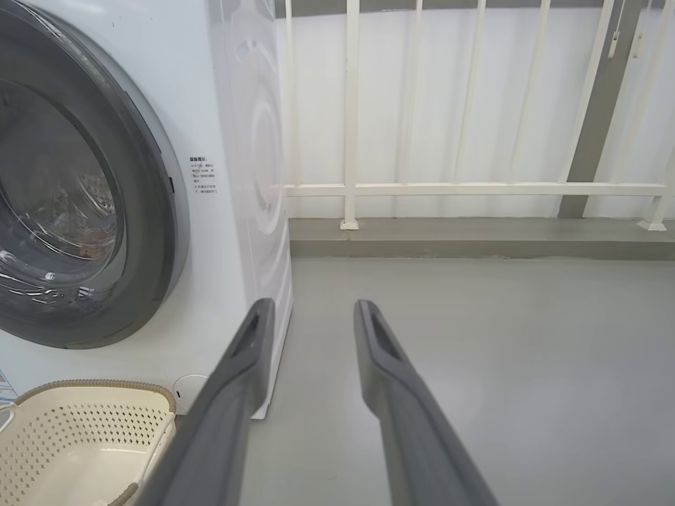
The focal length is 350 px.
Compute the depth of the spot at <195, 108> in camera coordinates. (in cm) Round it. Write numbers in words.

Thirty-nine centimetres.

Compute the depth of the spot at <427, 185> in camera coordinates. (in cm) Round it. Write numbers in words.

One hundred twenty-nine centimetres.

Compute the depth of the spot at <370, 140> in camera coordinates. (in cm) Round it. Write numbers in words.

One hundred twenty-eight centimetres.

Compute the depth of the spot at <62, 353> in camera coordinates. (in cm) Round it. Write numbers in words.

Fifty-five centimetres.

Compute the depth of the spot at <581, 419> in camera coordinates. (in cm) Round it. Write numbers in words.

Sixty-six centimetres.

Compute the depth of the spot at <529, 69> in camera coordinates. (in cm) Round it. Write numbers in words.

One hundred twenty centimetres.

